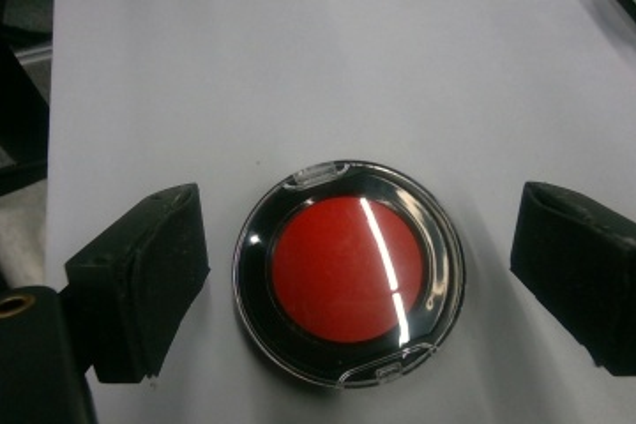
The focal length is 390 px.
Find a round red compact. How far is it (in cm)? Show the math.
Position in the image: (348, 265)
Edges: (234, 273), (463, 273)
Size in pixels = 463 - 234 = 229 px
Actual size: about 6.1 cm
Distance = focal length * actual size / size in pixels = 390 * 6.1 / 229 = 10.4 cm
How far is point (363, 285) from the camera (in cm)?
10.1
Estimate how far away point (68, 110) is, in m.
0.14
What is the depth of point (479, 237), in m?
0.11
